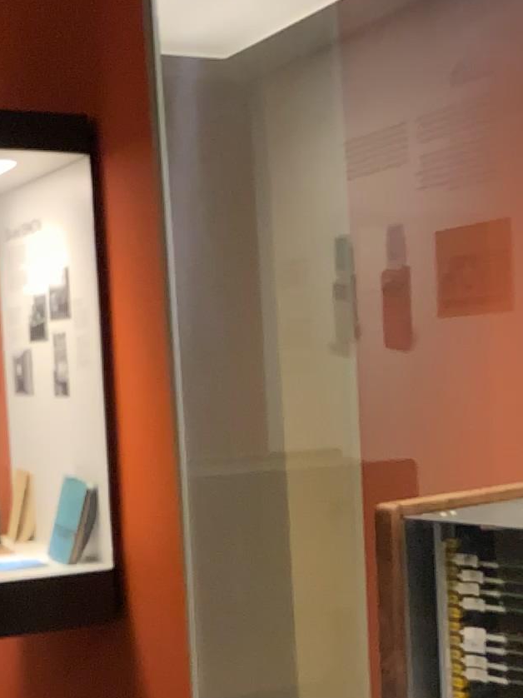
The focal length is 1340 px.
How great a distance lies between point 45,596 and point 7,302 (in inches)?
43.3

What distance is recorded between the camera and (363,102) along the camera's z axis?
2.38 meters

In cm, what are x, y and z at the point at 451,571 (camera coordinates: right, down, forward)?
(20, 24, 141)

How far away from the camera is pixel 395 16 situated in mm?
2299

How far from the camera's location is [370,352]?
2.24 m

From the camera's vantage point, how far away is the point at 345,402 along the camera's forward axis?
7.94 feet

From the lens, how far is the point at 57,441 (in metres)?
3.98

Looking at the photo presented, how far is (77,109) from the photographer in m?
3.64

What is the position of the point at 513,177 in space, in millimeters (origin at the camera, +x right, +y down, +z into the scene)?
(368, -249, 1961)

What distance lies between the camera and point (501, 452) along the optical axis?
1978mm

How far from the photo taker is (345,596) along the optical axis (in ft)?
7.80

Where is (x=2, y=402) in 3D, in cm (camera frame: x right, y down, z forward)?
(-83, 18, 436)

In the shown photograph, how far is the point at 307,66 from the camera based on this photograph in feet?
8.05
